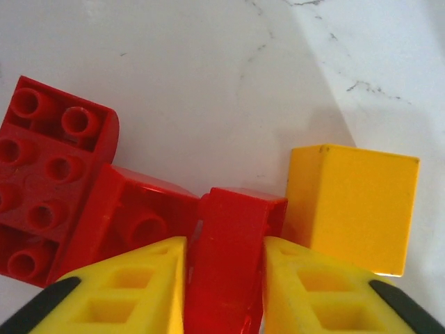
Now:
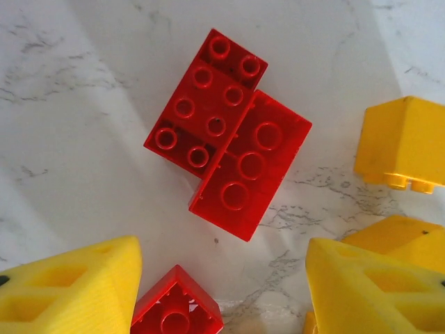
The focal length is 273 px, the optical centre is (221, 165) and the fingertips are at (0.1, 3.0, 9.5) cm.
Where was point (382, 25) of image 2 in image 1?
[306, 28]
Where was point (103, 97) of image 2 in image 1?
out of view
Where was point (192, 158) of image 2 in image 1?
[17, 265]
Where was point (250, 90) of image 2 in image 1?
[92, 154]
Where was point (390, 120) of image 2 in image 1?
[308, 175]
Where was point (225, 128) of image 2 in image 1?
[54, 218]
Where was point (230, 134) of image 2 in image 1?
[63, 227]
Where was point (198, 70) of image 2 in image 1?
[3, 141]
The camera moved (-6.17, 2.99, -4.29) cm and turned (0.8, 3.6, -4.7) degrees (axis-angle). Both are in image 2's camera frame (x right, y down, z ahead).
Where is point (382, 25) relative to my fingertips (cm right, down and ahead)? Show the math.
Match in image 1: (306, 28)
Lens distortion: small
With the camera's turn undone = (306, 28) rotated by (-0.8, -3.6, 4.7) degrees = (297, 42)
Disparity in x = 297 - 382 = -85 px
Pixels from centre = 297 - 221 = 76 px
Depth = (focal length * move right - pixels from centre * move ahead) / disparity = (273 * (-6.17) - 76 * (-4.29)) / (-85) = (-1684.41 - (-326.04)) / (-85) = -1358.37 / (-85) = 16.0 cm
Right of the camera ≈ 9.6 cm
Down from the camera ≈ -8.4 cm
Offset = (right, down, depth) - fingertips = (9.6, -8.4, 16.0) - (0.1, 3.0, 9.5) = (9.5, -11.4, 6.5) cm
If I closed now, would that point be between the fingertips? no
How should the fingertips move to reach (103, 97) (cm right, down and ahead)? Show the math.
Match in image 1: out of view, so can't triangulate
Depth ≈ 13.7 cm
Right of the camera = (x - centre x) * depth / focal length = (103 - 221) * 13.7 / 273 = -5.9 cm
Down from the camera = (y - centre y) * depth / focal length = (97 - 165) * 13.7 / 273 = -3.4 cm
Offset = (right, down, depth) - fingertips = (-5.9, -3.4, 13.7) - (0.1, 3.0, 9.5) = (-6.0, -6.4, 4.2) cm
If I closed now, would that point be between the fingertips? no
